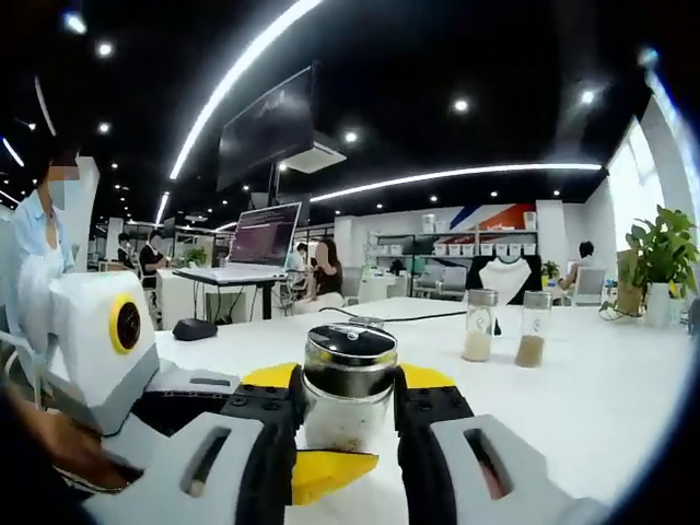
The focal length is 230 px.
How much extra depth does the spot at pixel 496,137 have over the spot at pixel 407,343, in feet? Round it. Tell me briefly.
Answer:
7 feet more distance.
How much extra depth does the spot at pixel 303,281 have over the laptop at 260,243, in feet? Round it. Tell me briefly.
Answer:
12 feet more distance.
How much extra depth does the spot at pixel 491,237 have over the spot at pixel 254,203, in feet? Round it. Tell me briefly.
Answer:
8 feet more distance.
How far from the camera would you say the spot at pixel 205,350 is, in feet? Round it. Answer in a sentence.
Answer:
Its depth is about 1 foot.
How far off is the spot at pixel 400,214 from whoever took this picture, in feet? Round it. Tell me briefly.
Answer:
About 19 feet from the camera.
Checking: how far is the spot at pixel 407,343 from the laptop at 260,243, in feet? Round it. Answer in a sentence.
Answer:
I get 2 feet.
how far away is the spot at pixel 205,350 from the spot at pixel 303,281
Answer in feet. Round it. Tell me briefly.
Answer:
roughly 13 feet
